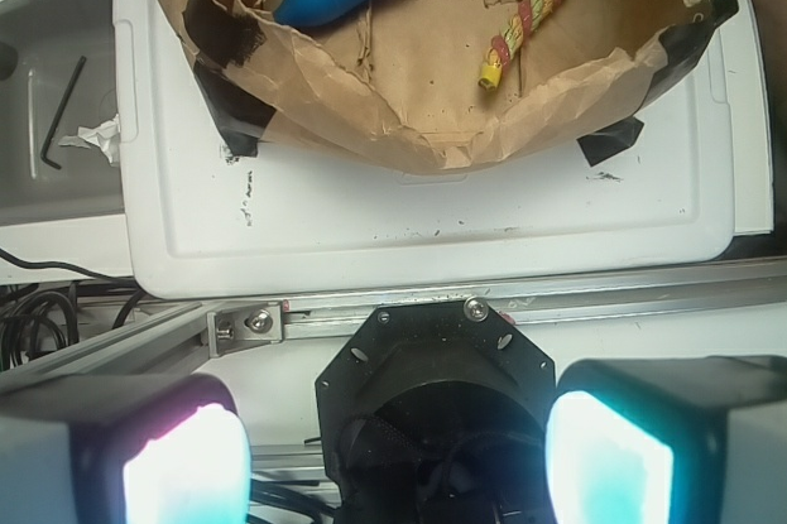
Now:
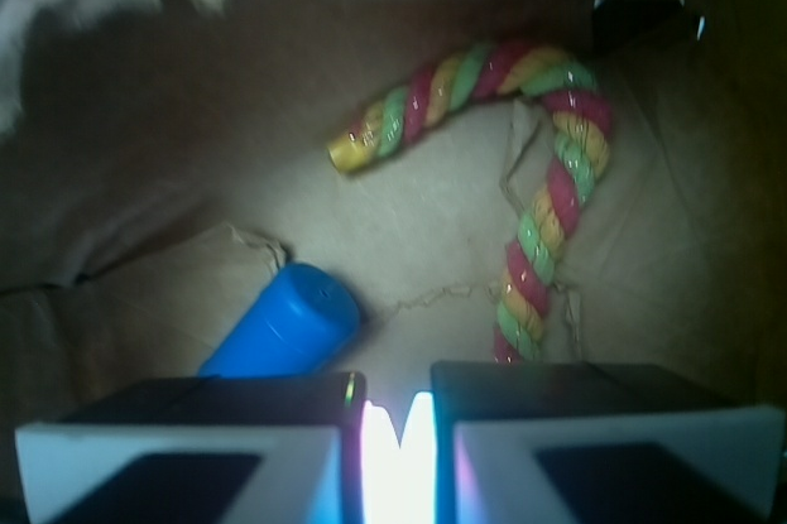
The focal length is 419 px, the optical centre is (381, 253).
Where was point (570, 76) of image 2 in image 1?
out of view
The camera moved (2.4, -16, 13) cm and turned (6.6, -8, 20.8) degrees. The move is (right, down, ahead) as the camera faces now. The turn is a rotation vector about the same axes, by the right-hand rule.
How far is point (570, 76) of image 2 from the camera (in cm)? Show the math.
Match in image 1: out of view, so can't triangulate
Depth ≈ 15.0 cm
